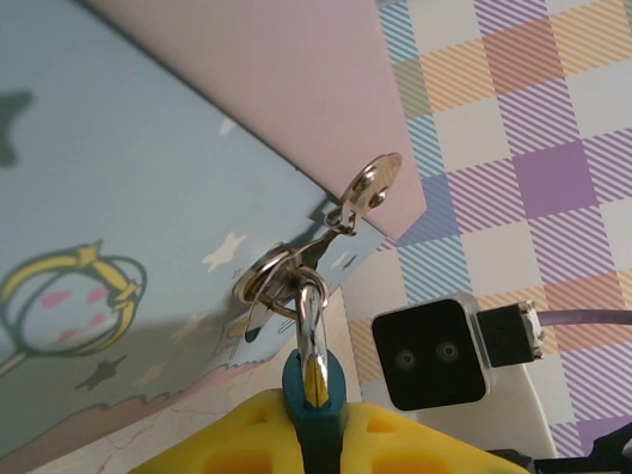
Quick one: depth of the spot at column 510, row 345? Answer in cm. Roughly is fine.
18
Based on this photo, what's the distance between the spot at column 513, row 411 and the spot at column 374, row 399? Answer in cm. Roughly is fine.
49
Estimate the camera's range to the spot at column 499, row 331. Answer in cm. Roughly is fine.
18
